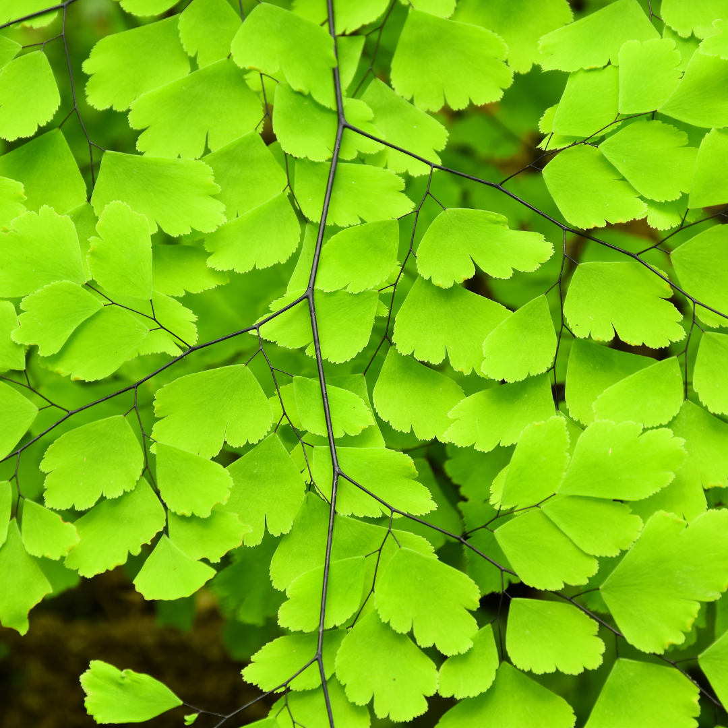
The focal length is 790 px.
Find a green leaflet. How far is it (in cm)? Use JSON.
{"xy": [476, 246], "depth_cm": 8.9}
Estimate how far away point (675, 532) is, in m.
0.084
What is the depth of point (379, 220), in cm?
9.0
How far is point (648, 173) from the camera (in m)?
0.088
